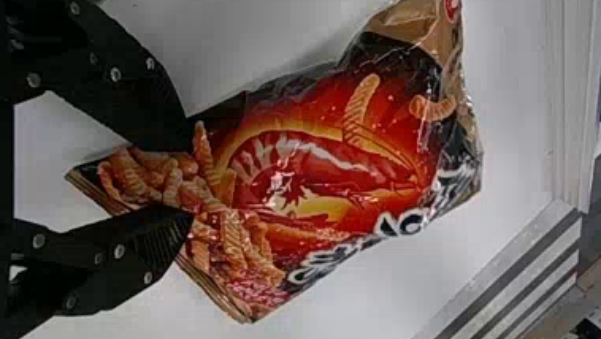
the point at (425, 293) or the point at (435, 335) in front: the point at (425, 293)
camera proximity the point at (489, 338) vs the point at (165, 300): the point at (165, 300)
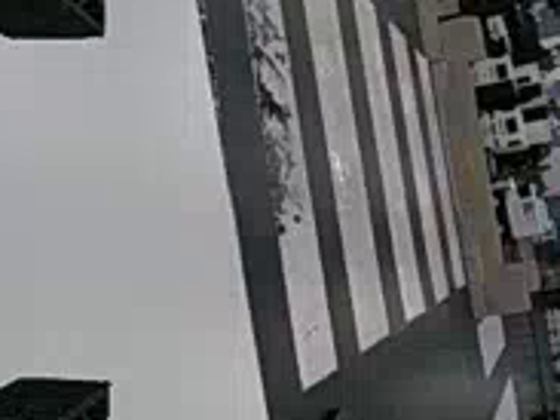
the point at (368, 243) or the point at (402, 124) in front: the point at (368, 243)
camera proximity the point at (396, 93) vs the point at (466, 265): the point at (396, 93)
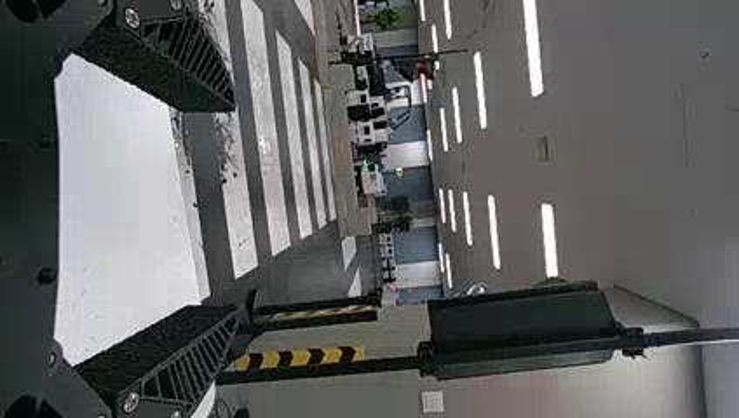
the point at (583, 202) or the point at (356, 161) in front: the point at (583, 202)
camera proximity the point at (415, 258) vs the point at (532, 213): the point at (532, 213)
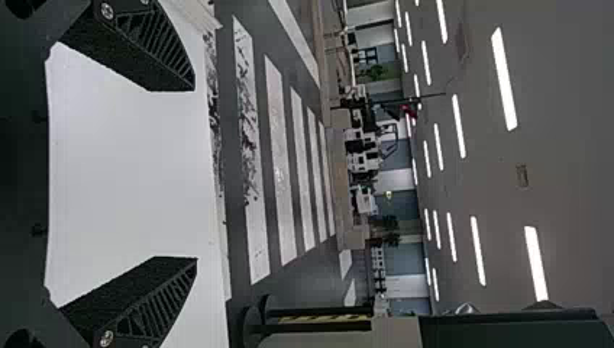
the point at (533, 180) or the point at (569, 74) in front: the point at (569, 74)
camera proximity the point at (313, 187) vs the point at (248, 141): the point at (248, 141)
